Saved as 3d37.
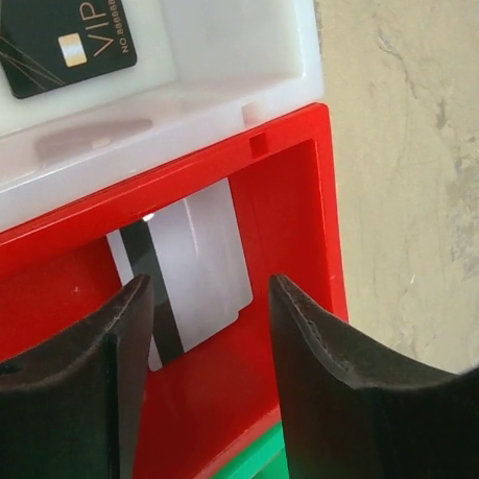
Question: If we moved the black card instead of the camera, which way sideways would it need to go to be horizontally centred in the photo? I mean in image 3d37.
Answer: right

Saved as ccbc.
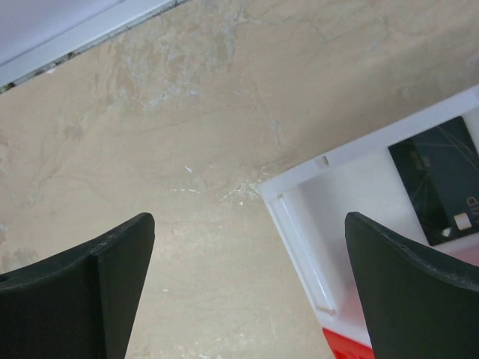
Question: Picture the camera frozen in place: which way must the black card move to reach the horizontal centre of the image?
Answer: left

